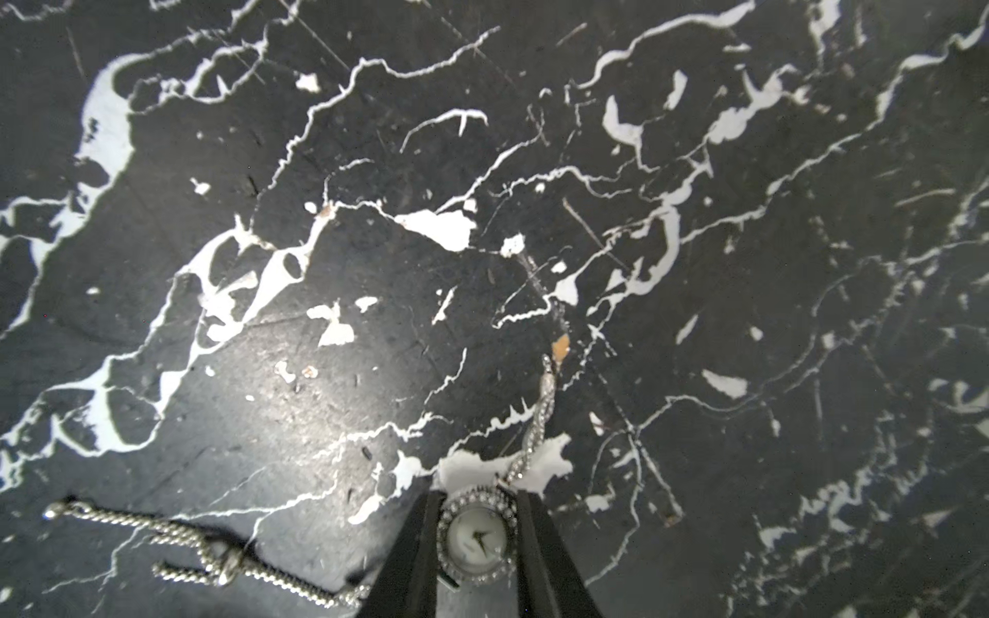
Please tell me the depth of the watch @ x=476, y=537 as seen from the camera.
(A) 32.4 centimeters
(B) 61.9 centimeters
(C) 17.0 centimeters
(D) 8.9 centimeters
D
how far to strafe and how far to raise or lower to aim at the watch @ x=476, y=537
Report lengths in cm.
Left 0.6 centimeters and down 0.0 centimeters
